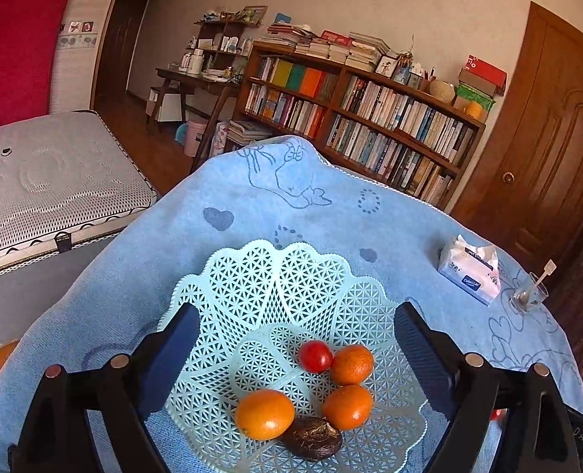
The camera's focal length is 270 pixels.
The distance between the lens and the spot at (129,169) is 1.041 m.
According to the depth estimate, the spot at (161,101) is 2.440 m from the camera.
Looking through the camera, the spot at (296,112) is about 1.654 m away.
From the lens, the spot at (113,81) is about 3.653 m away.
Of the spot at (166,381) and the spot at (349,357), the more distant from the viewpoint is the spot at (349,357).
